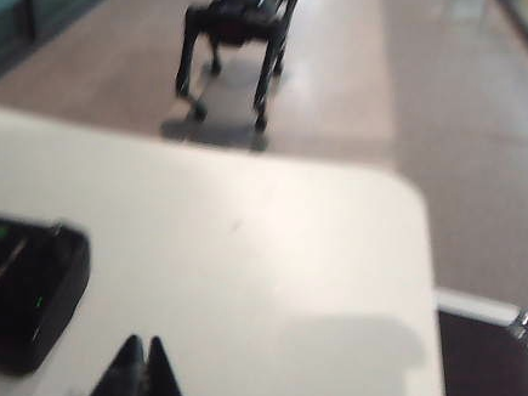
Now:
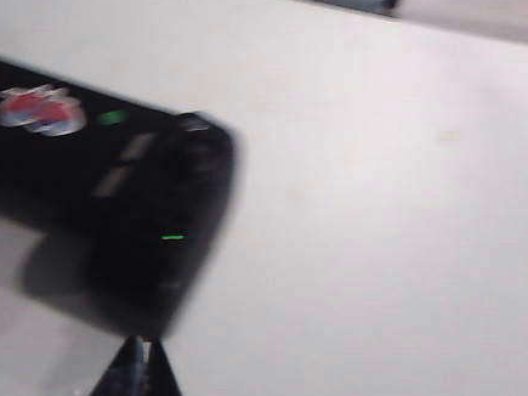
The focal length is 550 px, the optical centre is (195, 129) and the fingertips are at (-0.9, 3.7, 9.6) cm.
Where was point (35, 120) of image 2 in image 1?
out of view
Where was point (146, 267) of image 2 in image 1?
[21, 324]
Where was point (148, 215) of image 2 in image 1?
[21, 292]
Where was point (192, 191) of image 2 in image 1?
[54, 273]
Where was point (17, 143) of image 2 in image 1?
out of view
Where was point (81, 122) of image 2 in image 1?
out of view
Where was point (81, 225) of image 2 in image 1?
out of view
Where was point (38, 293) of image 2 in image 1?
out of view
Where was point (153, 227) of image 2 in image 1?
[26, 300]
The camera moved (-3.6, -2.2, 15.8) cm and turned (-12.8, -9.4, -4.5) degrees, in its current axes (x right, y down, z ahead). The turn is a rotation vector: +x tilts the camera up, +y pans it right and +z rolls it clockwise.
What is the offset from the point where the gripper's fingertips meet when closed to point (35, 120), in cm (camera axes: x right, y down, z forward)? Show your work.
In image 1: out of view, so can't triangulate
Depth by eye ≈ 29.0 cm
Right of the camera = (x − centre x) × depth ÷ focal length = (35 − 195) × 29.0 ÷ 550 = -8.4 cm
Down from the camera = (y − centre y) × depth ÷ focal length = (120 − 129) × 29.0 ÷ 550 = -0.5 cm
From the fingertips = (right, down, depth) − fingertips = (-8.4, -0.5, 29.0) − (-0.9, 3.7, 9.6) = (-7.5, -4.2, 19.4) cm
Would the fingertips close on that exact spot? no
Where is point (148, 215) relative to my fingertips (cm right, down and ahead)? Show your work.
In image 1: (21, 292)
Lens distortion: small
With the camera's turn undone = (21, 292) rotated by (12.8, 9.4, 4.5) degrees = (114, 151)
Parallax in y = 151 − 215 = -64 px
Pixels from centre = 151 − 129 = 22 px
Depth = (focal length × move down − pixels from centre × move ahead) ÷ parallax = (550 × (-2.2) − 22 × 15.8) ÷ (-64) = (-1210 − 347.6) ÷ (-64) = -1557.6 ÷ (-64) = 24.3 cm
Right of the camera = (x − centre x) × depth ÷ focal length = (148 − 195) × 24.3 ÷ 550 = -2.1 cm
Down from the camera = (y − centre y) × depth ÷ focal length = (215 − 129) × 24.3 ÷ 550 = 3.8 cm
From the fingertips = (right, down, depth) − fingertips = (-2.1, 3.8, 24.3) − (-0.9, 3.7, 9.6) = (-1.2, 0.1, 14.7) cm
Would the fingertips close on that exact spot? no
